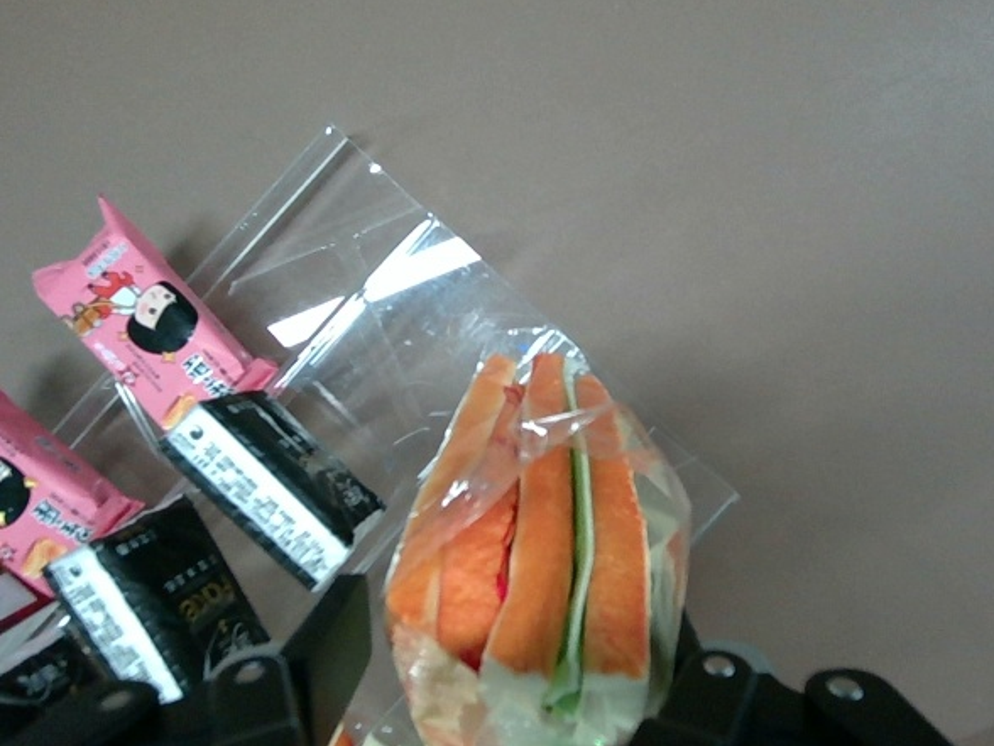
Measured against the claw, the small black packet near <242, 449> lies left.
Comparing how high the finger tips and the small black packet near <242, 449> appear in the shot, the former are lower.
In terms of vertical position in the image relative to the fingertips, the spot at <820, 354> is further up.
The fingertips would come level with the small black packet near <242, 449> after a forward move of 6.9 cm.
